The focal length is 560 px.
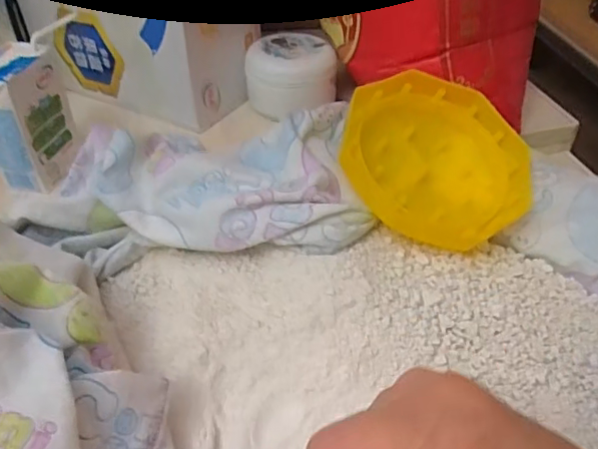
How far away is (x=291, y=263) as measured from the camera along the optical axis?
15.00 inches

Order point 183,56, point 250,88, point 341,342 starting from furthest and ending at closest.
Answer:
point 250,88, point 183,56, point 341,342

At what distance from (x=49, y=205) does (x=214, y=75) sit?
20.5 centimetres

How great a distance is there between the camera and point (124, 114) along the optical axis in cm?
57.8

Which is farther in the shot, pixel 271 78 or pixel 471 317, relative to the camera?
pixel 271 78

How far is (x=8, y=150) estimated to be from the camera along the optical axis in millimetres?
452

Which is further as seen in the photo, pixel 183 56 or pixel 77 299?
pixel 183 56

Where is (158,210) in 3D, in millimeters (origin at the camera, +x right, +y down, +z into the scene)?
(-101, -10, 404)

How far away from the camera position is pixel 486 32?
18.07 inches

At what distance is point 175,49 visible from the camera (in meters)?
0.504

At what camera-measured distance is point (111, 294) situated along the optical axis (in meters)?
0.423

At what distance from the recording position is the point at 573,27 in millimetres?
1177

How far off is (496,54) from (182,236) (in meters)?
0.302

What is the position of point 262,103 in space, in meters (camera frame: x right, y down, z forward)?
(-0.036, -0.119, 0.553)

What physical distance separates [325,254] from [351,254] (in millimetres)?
18

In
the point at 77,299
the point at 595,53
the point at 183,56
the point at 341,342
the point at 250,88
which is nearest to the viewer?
the point at 77,299

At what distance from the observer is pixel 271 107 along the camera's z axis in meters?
0.549

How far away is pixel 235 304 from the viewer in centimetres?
38.3

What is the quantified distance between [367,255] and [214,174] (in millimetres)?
125

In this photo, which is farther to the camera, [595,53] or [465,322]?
[595,53]

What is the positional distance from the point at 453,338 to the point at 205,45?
342 millimetres

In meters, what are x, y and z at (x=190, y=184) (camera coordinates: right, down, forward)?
(-0.079, -0.029, 0.409)
